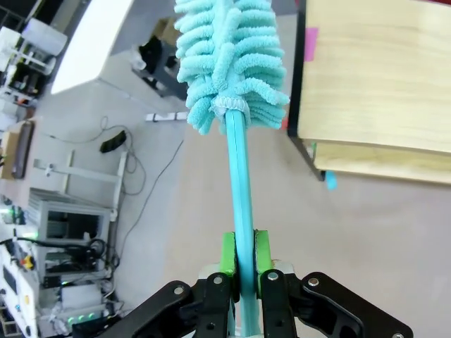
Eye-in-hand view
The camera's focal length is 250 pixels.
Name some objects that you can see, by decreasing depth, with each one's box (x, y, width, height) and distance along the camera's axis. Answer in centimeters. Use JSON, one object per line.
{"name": "cardboard box", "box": [152, 18, 29, 28], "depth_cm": 192.2}
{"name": "gray metal frame", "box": [27, 188, 83, 94], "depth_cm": 144.8}
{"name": "white table", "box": [51, 0, 83, 94], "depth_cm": 96.4}
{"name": "light wooden shelf", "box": [315, 143, 136, 41], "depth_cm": 32.9}
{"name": "pink sticky note", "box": [304, 27, 15, 35], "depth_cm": 25.6}
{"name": "light wooden shelf", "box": [298, 0, 153, 153], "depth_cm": 21.9}

